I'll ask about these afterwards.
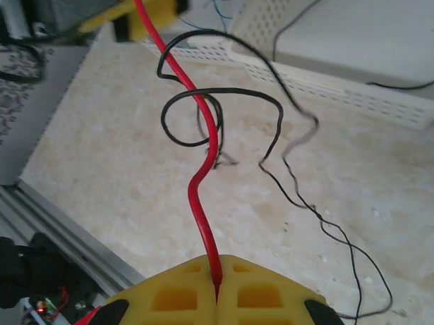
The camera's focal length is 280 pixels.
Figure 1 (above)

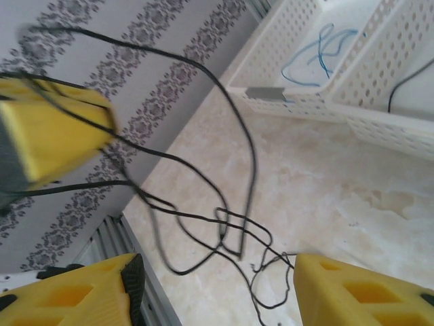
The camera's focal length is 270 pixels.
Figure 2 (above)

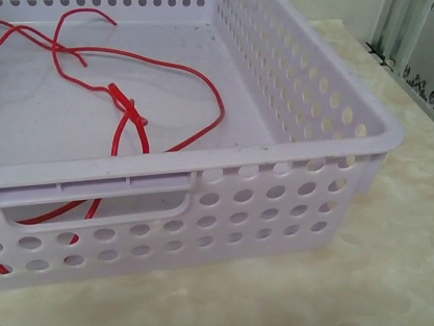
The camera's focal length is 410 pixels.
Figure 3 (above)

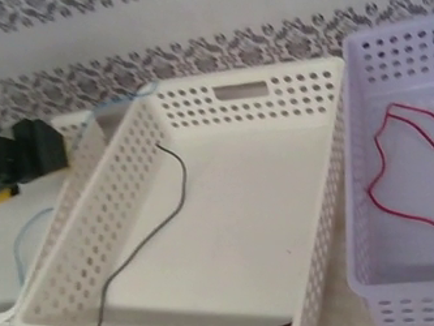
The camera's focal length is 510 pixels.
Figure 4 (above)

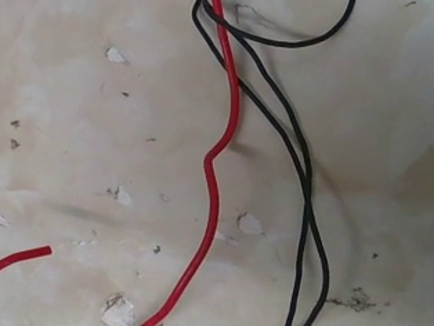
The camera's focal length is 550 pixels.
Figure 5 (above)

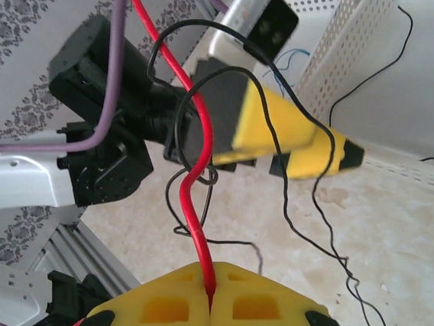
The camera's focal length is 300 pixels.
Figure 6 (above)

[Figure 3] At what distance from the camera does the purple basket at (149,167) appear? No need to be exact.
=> 141mm
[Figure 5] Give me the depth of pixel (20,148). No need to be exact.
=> 212mm
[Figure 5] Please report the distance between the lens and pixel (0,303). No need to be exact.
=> 206mm
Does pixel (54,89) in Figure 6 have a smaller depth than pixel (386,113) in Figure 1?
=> Yes
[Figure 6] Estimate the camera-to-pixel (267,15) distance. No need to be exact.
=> 210mm
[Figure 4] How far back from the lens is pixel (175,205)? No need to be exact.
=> 592mm
